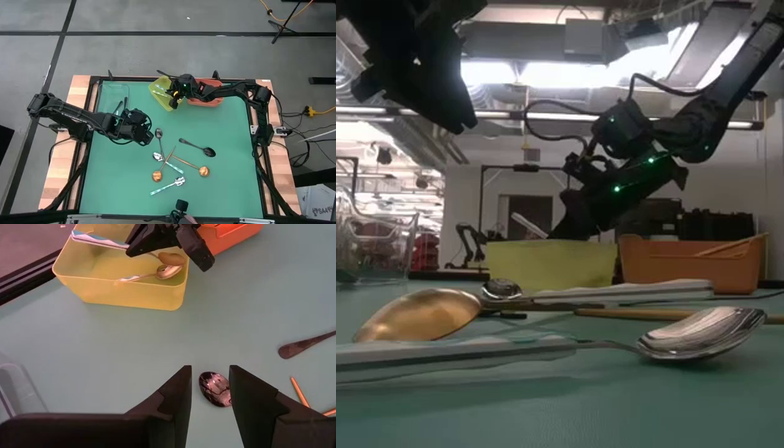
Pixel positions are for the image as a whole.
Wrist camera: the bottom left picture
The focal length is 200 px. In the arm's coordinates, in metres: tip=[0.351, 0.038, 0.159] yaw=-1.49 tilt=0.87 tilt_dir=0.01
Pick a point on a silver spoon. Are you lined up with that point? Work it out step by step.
Silver spoon: at (215, 389)
Going straight down, the gripper lands at: (189, 417)
Offset right in the picture ≈ 0.032 m
Offset up in the picture ≈ 0.032 m
Picture right, in the arm's axes = (cos(yaw), sin(yaw)) = (cos(-1.49), sin(-1.49)) = (0.081, -0.997)
Picture up, in the arm's axes = (-sin(yaw), cos(yaw)) = (0.997, 0.081)
Move = offset right × picture right + offset up × picture up = 0.032 × (0.081, -0.997) + 0.032 × (0.997, 0.081) = (0.034, -0.029) m
New position = tip + move = (0.351, 0.038) + (0.034, -0.029) = (0.385, 0.009) m
Length of the move = √(0.034² + (-0.029)²) = 0.045 m
Lined up (within 0.02 m)? 0.045 ≥ 0.02, so no
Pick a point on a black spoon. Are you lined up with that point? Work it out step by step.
Black spoon: at (330, 336)
Going straight down, the gripper lands at: (189, 417)
Offset right in the picture ≈ 0.220 m
Offset up in the picture ≈ 0.120 m
Picture right, in the arm's axes = (cos(yaw), sin(yaw)) = (cos(-1.49), sin(-1.49)) = (0.081, -0.997)
Picture up, in the arm's axes = (-sin(yaw), cos(yaw)) = (0.997, 0.081)
Move = offset right × picture right + offset up × picture up = 0.220 × (0.081, -0.997) + 0.120 × (0.997, 0.081) = (0.137, -0.210) m
New position = tip + move = (0.351, 0.038) + (0.137, -0.210) = (0.488, -0.172) m
Length of the move = √(0.137² + (-0.210)²) = 0.251 m
Lined up (within 0.02 m)? 0.251 ≥ 0.02, so no
